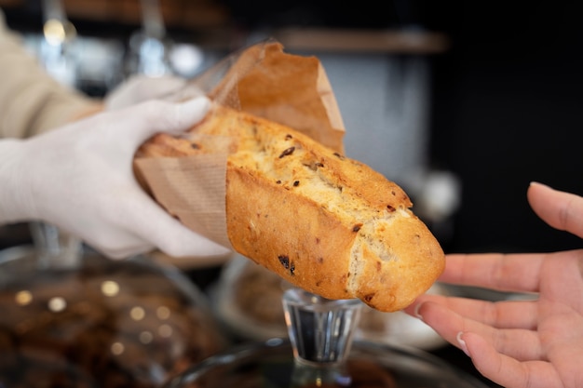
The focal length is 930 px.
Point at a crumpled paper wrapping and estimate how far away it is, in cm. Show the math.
Location: (255, 96)
Edges: (164, 207), (313, 57)
Size in pixels = sqrt((313 - 164)^2 + (207 - 57)^2) = 211 px
Real size: about 14.0 cm
Depth = focal length * real size / size in pixels = 930 * 14.0 / 211 = 61.7 cm
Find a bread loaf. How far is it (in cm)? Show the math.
Location: (315, 214)
Edges: (155, 136), (429, 287)
Size in pixels = sqrt((429 - 155)^2 + (287 - 136)^2) = 313 px
Real size: about 17.7 cm
Depth = focal length * real size / size in pixels = 930 * 17.7 / 313 = 52.6 cm
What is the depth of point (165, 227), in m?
0.63
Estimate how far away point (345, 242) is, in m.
0.50
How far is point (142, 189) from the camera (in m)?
0.66
